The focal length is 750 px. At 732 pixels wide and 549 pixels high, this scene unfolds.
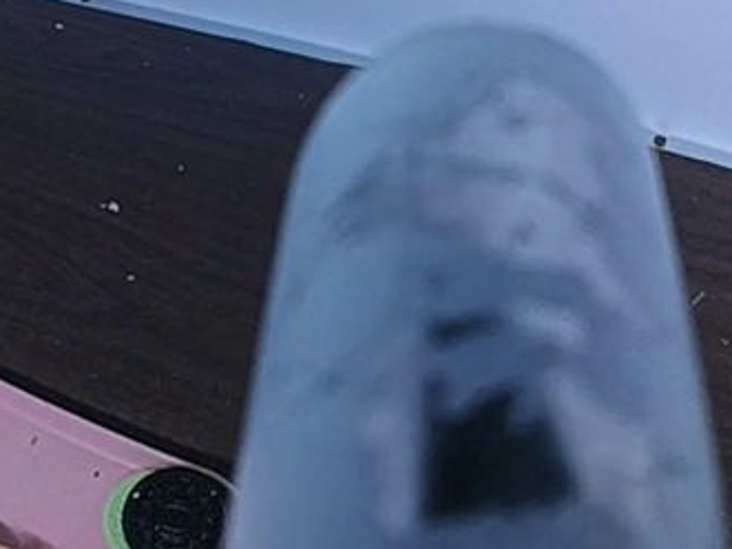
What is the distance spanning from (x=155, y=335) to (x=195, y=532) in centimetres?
11.7

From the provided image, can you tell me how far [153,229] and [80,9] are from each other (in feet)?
0.856

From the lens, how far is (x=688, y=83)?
44.7cm

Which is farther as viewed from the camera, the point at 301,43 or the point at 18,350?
the point at 301,43

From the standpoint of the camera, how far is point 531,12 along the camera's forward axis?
1.488 feet

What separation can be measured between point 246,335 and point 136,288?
67 millimetres

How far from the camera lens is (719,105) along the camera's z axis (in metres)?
0.449

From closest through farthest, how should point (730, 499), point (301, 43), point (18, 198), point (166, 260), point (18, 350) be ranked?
point (730, 499) < point (18, 350) < point (166, 260) < point (18, 198) < point (301, 43)

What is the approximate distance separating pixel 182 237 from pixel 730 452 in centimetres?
30.5

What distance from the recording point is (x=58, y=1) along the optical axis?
1.846ft

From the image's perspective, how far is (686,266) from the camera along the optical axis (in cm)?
39.7

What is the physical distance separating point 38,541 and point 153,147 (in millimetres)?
251

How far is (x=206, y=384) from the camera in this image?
349mm

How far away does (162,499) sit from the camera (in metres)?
0.288

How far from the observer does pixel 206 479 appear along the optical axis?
29.6 centimetres

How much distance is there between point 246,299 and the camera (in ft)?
1.249

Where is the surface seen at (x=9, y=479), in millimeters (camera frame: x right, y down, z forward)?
(-161, 96, 309)

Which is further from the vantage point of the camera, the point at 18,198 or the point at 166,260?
the point at 18,198

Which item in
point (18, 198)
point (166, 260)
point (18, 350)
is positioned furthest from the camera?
point (18, 198)

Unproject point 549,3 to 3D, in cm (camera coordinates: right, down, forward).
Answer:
(11.6, -17.1, 44.4)

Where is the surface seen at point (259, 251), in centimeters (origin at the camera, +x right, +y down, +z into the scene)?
(-5.7, -1.2, 40.2)

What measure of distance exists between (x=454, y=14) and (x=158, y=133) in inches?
8.27

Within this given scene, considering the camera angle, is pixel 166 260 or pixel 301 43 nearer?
pixel 166 260
